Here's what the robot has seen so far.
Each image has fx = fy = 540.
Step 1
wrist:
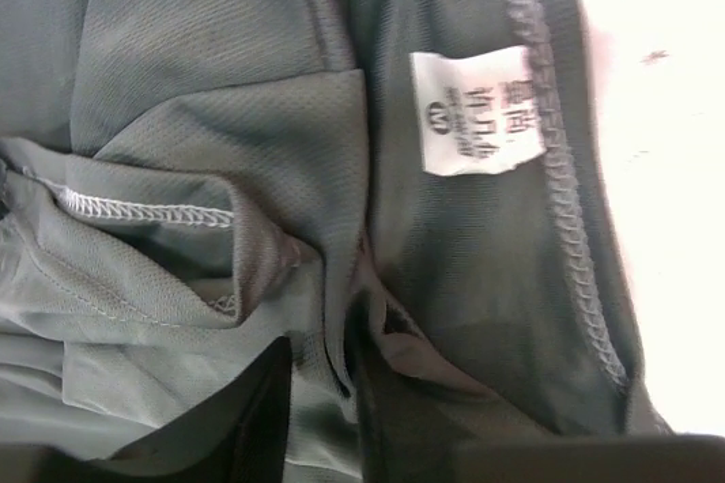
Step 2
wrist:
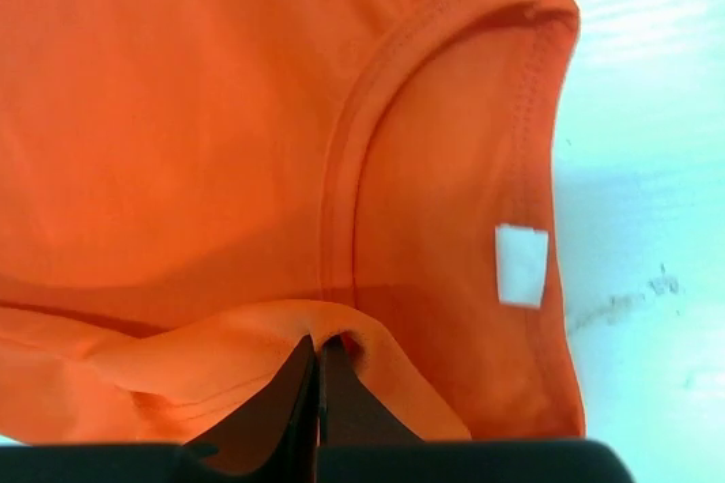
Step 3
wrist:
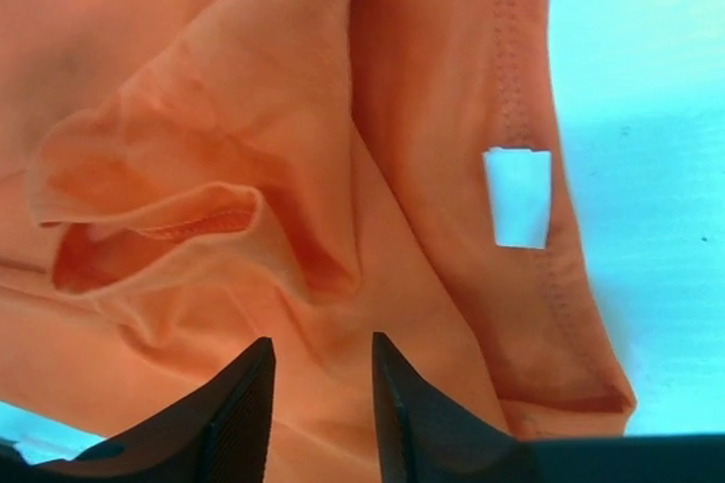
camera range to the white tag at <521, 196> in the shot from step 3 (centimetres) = 14
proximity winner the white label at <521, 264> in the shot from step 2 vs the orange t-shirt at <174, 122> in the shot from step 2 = white label
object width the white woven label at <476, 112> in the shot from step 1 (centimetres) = 2
